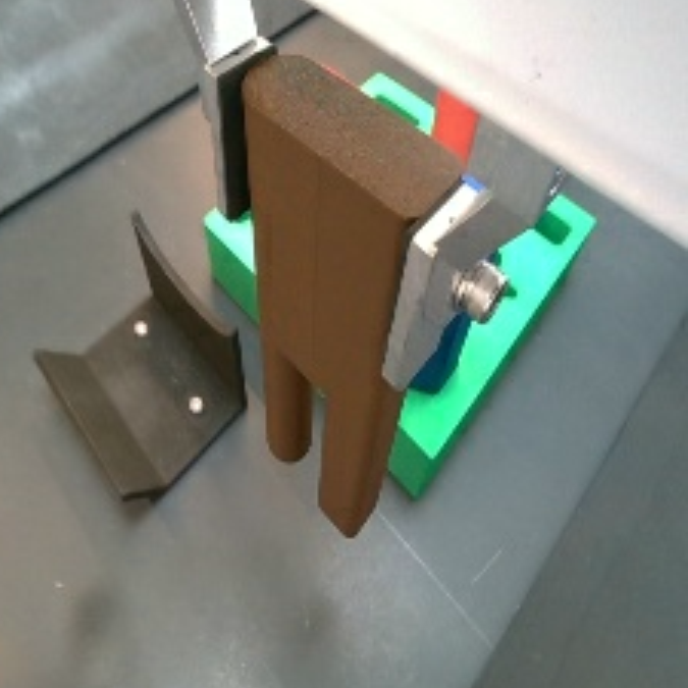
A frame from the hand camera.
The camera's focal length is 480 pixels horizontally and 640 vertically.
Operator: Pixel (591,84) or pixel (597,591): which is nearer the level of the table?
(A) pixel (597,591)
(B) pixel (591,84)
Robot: A
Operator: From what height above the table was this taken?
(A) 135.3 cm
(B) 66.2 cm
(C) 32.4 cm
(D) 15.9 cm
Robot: C
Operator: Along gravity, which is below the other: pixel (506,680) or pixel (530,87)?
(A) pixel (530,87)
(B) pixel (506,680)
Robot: B
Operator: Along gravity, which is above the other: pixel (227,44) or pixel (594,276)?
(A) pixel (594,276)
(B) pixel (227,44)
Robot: B
